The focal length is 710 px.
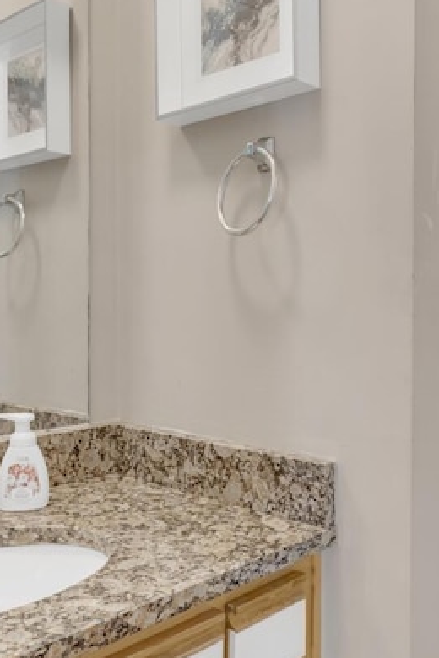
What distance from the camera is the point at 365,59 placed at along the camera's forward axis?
3.61 feet

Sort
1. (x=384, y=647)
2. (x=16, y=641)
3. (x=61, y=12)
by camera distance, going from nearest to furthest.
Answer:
(x=16, y=641) → (x=384, y=647) → (x=61, y=12)

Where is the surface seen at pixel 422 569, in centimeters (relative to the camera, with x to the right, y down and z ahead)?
(32, 37, 108)

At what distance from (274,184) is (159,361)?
46 centimetres

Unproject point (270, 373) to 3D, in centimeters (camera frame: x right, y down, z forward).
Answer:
(10, 8, 125)

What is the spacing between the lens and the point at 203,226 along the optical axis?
139 centimetres

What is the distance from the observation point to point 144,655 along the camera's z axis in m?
0.91

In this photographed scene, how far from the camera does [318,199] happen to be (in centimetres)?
117

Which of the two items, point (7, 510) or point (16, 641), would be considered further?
point (7, 510)

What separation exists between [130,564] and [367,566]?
0.38 m

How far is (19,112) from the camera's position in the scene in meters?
1.50

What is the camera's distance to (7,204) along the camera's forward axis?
1.49 m

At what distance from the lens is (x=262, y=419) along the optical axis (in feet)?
4.16

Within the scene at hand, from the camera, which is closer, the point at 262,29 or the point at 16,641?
the point at 16,641

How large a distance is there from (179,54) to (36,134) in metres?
0.36

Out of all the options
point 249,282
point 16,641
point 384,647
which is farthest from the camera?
point 249,282

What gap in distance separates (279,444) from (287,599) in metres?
0.26

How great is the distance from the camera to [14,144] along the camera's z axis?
1.49m

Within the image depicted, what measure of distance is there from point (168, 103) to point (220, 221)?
0.24m

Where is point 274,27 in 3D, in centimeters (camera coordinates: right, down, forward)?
(9, -50, 117)

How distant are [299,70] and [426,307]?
43cm

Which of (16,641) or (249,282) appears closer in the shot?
(16,641)

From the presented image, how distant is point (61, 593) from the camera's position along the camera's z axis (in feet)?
2.99
